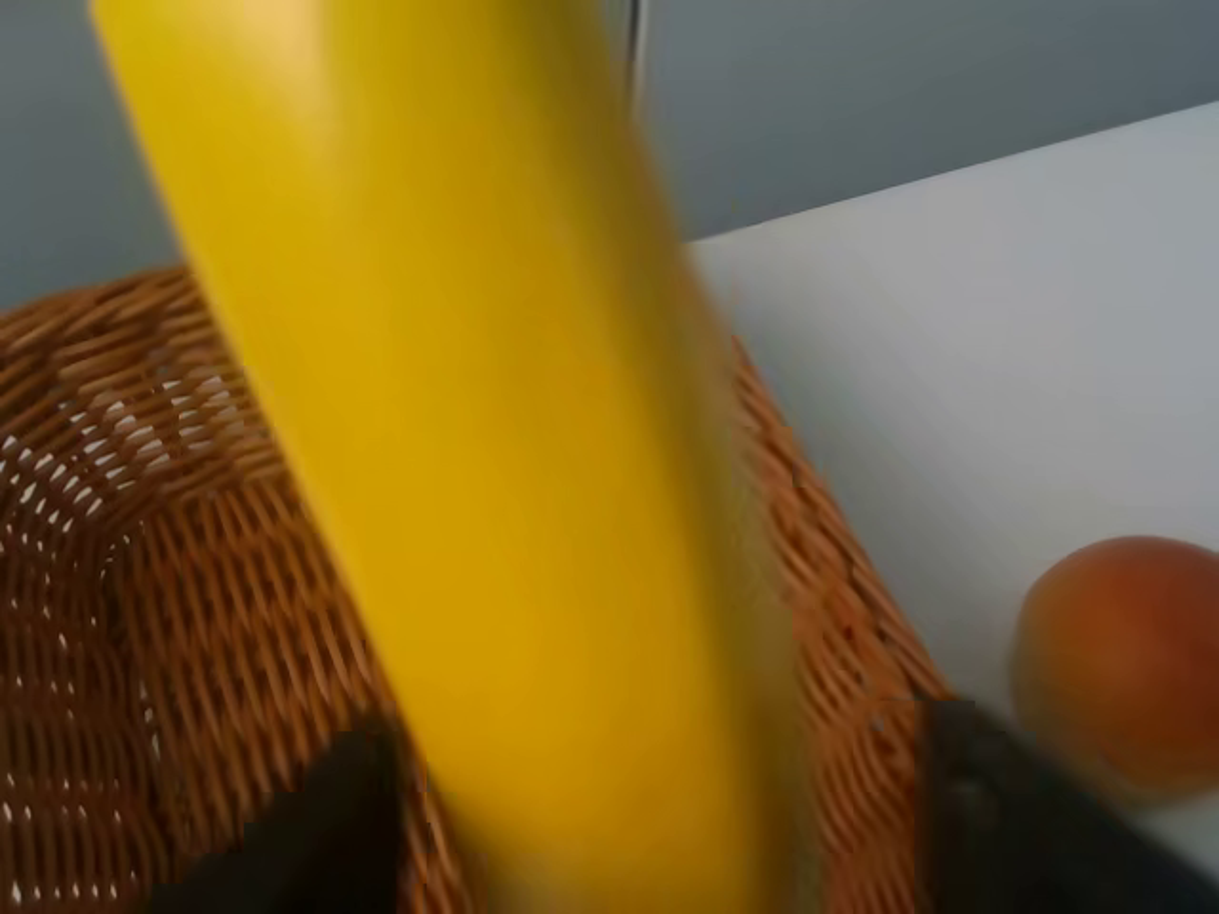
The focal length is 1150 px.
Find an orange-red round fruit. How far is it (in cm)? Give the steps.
Position in the image: (1115, 661)
Edges: (1115, 539), (1115, 794)
Size in the image = 794 − 539 = 255 px
Real size ≈ 6.2 cm
Distance from the camera = focal length × real size ÷ size in the image = 1150 × 6.2 ÷ 255 = 28.0 cm
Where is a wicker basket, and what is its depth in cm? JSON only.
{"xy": [183, 648], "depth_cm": 27.9}
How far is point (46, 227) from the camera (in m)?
0.382
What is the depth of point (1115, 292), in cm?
39.1
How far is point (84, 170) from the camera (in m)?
0.373
